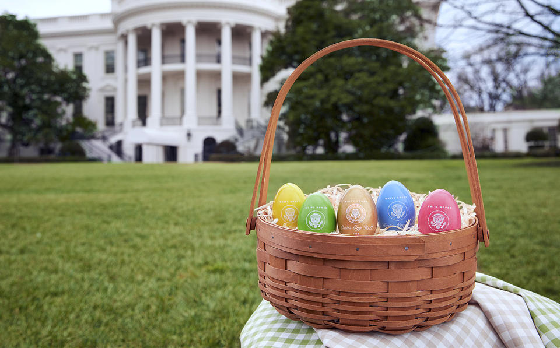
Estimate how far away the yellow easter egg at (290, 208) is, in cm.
115.5
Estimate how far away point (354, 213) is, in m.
1.028
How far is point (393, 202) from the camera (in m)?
1.104
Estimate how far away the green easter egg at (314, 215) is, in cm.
104.6
